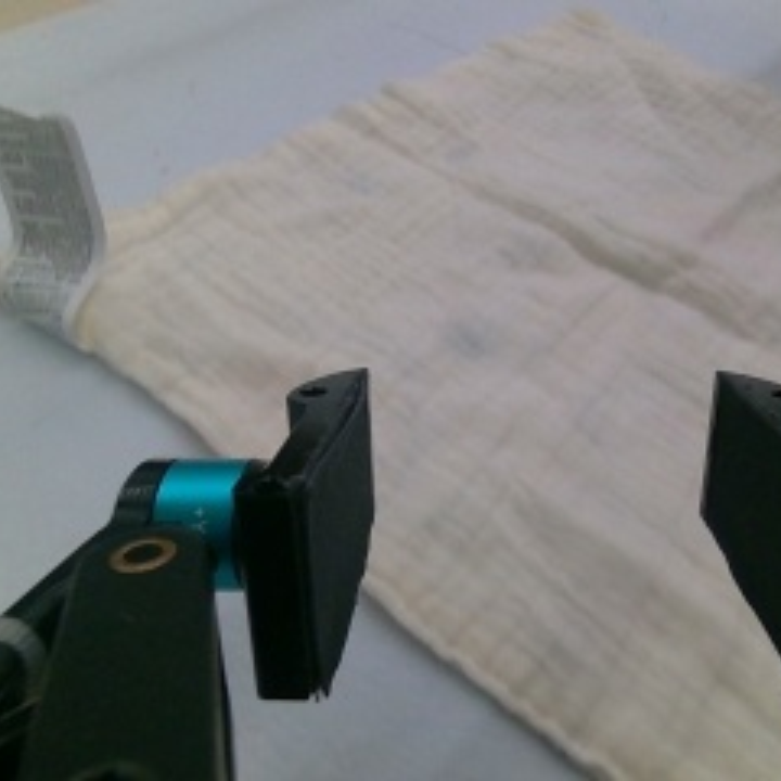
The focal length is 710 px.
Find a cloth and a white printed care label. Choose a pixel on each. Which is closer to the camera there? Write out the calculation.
Cloth: pixel (571, 229), depth ≈ 26.4 cm
White printed care label: pixel (37, 278), depth ≈ 21.4 cm
Compare the depths: 21.4 < 26.4
Closer to the camera: white printed care label
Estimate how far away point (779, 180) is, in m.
0.29
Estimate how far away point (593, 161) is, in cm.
29.2
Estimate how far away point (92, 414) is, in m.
0.20
